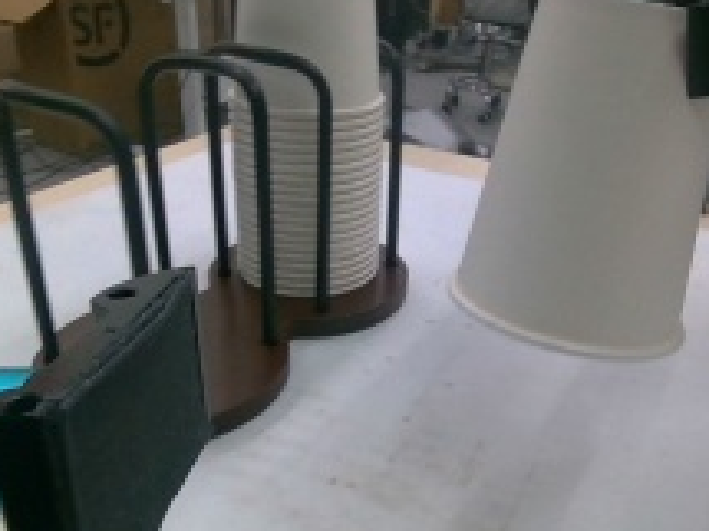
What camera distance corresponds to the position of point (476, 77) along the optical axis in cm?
353.8

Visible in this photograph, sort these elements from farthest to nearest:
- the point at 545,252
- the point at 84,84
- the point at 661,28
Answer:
1. the point at 84,84
2. the point at 545,252
3. the point at 661,28

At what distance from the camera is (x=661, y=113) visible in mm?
178

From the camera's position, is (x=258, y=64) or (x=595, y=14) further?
(x=258, y=64)

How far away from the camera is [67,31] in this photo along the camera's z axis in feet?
7.938

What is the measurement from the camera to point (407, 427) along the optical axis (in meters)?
0.291

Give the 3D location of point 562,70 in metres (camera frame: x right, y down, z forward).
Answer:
(0.054, -0.050, 0.185)

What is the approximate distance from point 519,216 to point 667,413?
6.34 inches

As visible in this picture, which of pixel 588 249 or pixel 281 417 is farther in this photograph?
pixel 281 417

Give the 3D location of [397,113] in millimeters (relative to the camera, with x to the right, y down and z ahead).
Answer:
(23, -77, 370)

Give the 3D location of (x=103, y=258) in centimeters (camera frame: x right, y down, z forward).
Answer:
(-14.4, -0.3, 42.7)

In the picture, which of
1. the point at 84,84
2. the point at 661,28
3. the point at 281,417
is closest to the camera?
the point at 661,28

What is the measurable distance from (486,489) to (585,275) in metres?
0.107

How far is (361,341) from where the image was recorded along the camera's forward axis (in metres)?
0.353

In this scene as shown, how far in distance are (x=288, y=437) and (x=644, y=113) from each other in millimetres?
181

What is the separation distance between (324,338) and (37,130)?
2.645m

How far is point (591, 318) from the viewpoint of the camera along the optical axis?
191 millimetres

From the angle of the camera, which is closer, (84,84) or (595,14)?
(595,14)

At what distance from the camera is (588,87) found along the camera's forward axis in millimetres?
181

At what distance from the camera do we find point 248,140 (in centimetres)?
34.1

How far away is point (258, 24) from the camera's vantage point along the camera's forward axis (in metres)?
0.326

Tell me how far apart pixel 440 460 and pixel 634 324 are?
0.110m

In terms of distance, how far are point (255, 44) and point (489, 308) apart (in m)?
0.186
